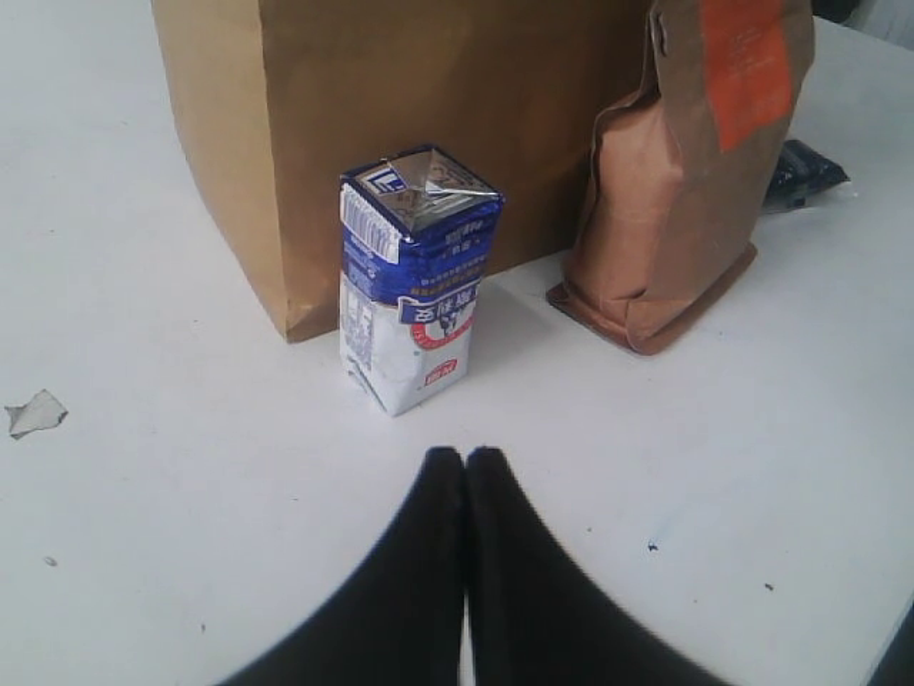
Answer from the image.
the small blue-white carton located at x=416, y=279 width across:
2 inches
the small blue-white carton located at x=416, y=279 distance to camera:
10 inches
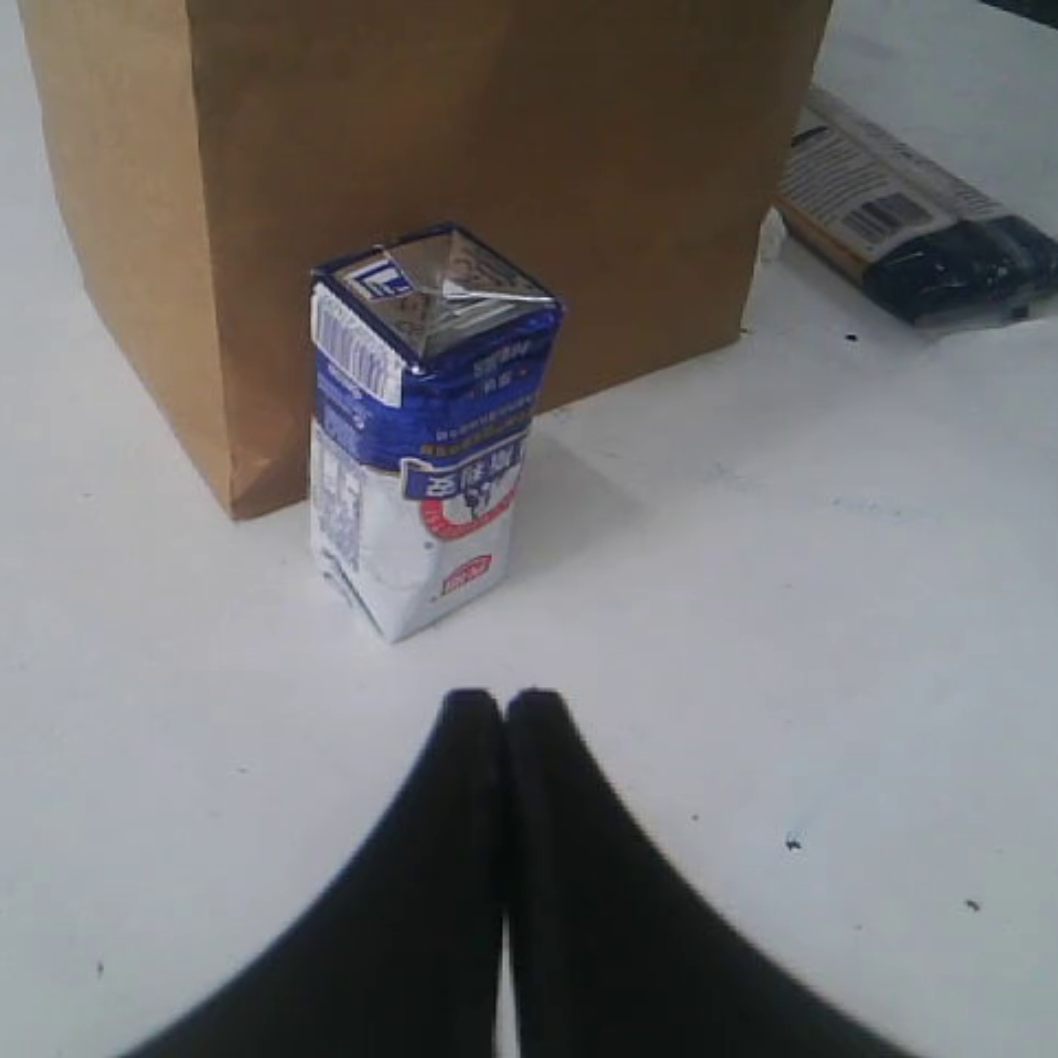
the carton located at x=424, y=428 width across:
2 inches
the carton located at x=424, y=428 distance to camera:
10 inches
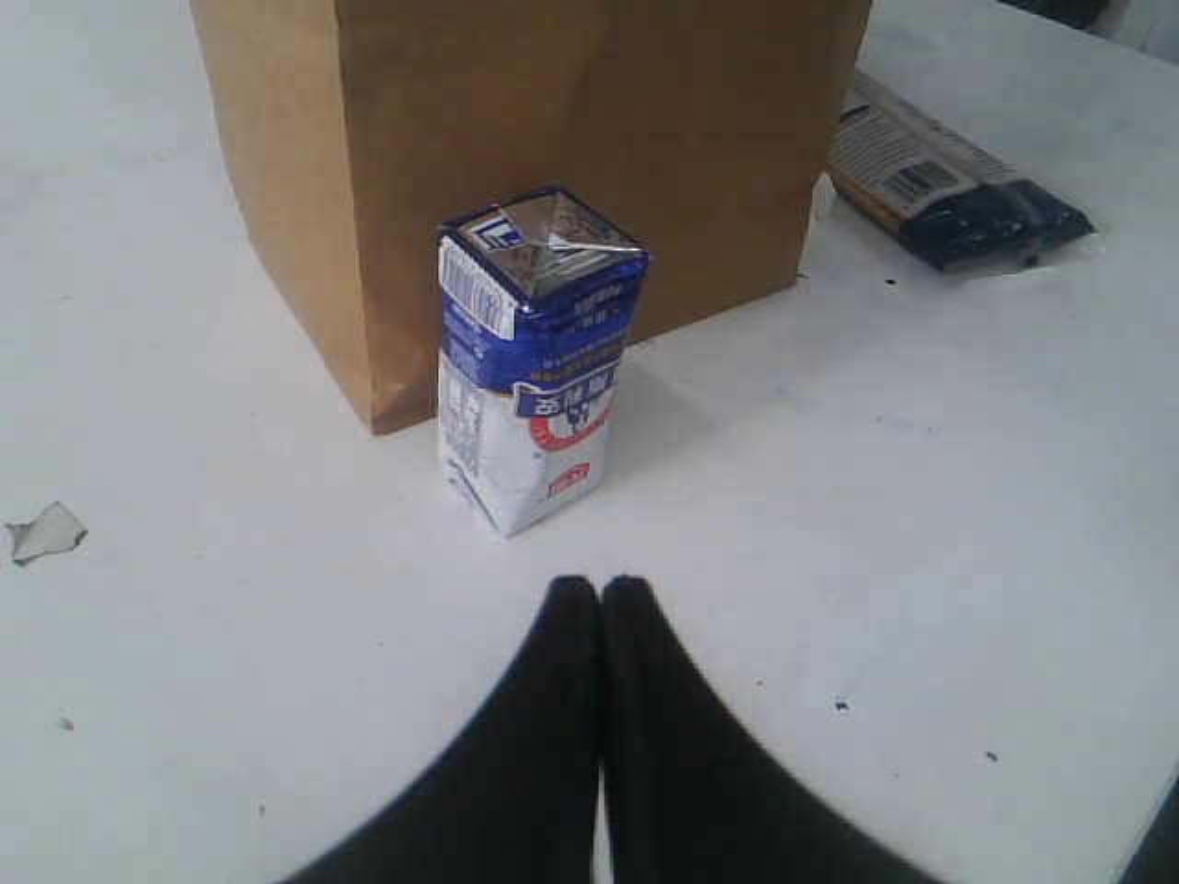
the carton located at x=535, y=350 distance to camera:
10 inches
